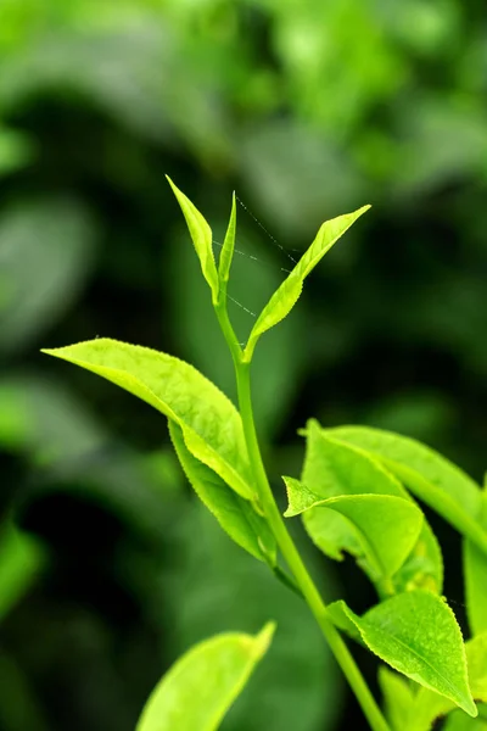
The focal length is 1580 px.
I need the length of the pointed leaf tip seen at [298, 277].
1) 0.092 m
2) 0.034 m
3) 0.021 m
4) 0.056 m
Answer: 2
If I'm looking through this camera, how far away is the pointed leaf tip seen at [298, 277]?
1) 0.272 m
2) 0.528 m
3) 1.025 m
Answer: 1
